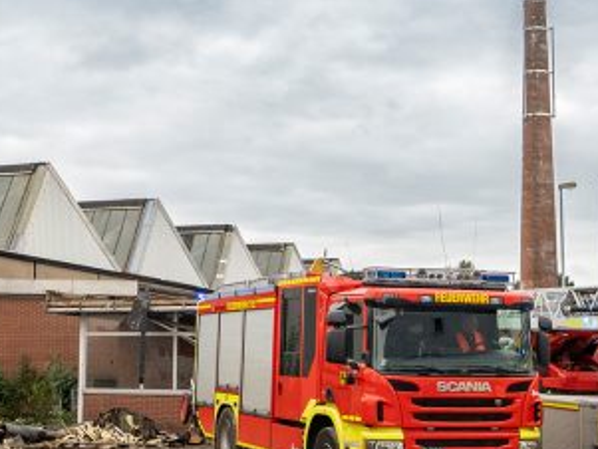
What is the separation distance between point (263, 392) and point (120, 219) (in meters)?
33.4

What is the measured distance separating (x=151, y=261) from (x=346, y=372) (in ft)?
114

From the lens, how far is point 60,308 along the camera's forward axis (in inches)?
1003

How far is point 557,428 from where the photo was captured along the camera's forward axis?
1887 cm

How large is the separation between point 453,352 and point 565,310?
21.4ft

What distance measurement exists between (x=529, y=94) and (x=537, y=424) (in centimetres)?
3137

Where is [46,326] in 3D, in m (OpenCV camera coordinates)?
(-5.75, 2.33, 27.58)

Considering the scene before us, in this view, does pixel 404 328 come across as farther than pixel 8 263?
No

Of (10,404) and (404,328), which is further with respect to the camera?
(10,404)

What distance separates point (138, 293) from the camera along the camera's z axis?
1072 inches

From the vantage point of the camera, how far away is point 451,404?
1408 centimetres

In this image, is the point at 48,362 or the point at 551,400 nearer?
the point at 551,400

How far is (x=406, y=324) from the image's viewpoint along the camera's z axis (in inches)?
557

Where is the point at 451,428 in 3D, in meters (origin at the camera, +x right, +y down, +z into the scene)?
(1.74, 2.33, 14.10)

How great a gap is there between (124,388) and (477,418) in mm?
13473

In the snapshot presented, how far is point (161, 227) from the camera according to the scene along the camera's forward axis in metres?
49.7

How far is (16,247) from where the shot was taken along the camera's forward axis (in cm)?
4103

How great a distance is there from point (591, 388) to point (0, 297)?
14.2 m

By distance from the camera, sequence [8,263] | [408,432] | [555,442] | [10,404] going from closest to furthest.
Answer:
[408,432] < [555,442] < [10,404] < [8,263]

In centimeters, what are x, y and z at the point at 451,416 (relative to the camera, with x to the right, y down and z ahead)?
(174, 220, 1412)

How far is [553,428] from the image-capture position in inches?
749

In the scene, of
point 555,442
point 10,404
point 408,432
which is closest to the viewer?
point 408,432

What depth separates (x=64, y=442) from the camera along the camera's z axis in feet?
76.7
